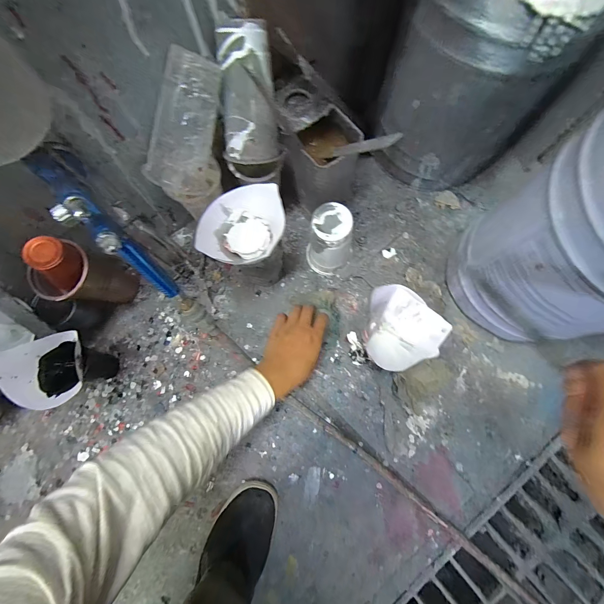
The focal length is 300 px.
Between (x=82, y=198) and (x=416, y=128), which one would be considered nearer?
(x=82, y=198)

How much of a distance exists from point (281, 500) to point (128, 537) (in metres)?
0.317

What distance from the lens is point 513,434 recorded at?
0.532 meters

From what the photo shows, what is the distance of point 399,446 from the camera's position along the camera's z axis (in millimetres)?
529

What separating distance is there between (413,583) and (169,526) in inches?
16.65

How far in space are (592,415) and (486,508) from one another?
1.308 feet

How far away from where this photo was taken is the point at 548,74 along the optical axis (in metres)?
0.383

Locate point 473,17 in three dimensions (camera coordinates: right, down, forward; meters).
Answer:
(0.199, -0.331, 0.343)

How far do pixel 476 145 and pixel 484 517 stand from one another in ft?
2.082

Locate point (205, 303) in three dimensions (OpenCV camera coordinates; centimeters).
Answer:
(-19.0, 0.2, 57.8)

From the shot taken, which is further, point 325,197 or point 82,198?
point 325,197

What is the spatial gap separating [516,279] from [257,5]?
20.46 inches

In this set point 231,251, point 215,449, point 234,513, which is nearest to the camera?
point 215,449

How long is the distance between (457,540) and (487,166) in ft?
2.317

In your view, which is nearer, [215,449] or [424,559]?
[215,449]

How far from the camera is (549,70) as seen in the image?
375 millimetres

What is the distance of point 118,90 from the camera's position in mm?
366

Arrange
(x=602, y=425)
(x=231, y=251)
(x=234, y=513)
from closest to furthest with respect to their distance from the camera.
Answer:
(x=602, y=425) → (x=231, y=251) → (x=234, y=513)

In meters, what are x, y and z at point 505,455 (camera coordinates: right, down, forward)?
(0.362, 0.273, 0.525)

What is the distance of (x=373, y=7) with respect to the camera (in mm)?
531

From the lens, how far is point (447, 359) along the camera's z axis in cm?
55.7

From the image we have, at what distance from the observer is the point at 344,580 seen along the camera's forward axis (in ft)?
1.615

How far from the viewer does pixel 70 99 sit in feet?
1.118
